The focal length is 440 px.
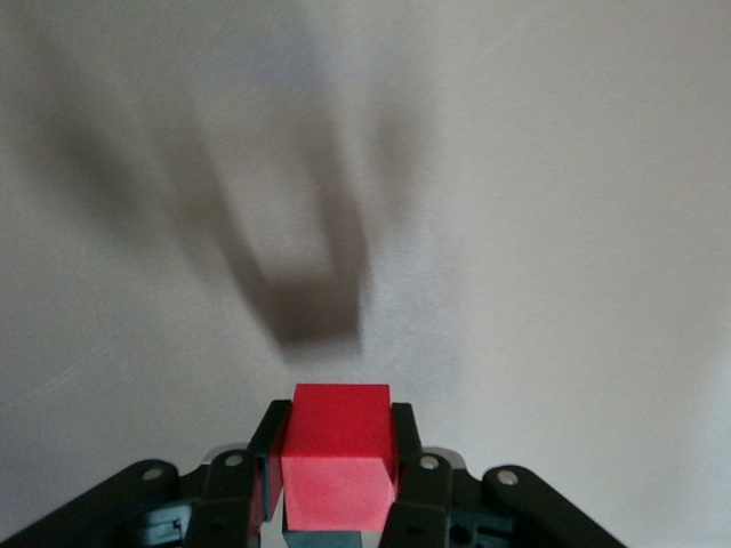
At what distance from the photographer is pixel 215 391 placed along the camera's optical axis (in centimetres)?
20.2

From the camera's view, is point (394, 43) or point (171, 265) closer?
point (394, 43)

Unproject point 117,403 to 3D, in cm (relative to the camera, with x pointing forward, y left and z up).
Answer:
(19.9, 11.4, -5.7)

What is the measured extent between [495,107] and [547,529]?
126 millimetres

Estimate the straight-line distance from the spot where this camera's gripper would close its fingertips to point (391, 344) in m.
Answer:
0.052

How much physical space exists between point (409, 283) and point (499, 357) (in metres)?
0.063

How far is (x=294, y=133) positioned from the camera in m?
0.148

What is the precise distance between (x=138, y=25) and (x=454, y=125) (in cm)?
10.2

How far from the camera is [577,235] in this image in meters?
0.180

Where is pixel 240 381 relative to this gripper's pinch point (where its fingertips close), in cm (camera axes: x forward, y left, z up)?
(3.6, 4.8, 1.5)

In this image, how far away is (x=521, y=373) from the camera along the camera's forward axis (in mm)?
216

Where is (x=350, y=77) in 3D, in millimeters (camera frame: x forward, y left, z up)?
(141, 6, 65)

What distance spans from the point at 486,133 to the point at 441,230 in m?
0.039

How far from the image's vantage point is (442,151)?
15.7cm

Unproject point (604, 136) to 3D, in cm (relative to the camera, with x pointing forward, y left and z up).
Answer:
(16.0, -8.6, 5.2)

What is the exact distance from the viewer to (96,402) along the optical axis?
0.198 meters

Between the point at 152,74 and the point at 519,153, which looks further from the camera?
the point at 519,153

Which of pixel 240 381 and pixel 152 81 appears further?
pixel 240 381

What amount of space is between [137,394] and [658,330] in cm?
24.6

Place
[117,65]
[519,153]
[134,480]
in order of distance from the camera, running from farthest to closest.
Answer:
[519,153] > [117,65] > [134,480]

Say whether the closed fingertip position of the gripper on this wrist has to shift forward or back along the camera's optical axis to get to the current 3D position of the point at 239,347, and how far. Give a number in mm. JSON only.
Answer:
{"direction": "forward", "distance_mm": 27}

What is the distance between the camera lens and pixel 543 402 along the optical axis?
8.97 inches

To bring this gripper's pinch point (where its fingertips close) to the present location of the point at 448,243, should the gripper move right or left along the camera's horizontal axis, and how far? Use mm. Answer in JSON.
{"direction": "right", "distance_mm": 42}

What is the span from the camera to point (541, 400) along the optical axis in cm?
22.7

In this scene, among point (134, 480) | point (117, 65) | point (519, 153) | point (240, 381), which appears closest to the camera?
point (134, 480)

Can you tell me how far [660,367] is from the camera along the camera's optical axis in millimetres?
225

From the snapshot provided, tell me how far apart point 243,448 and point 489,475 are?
0.068m
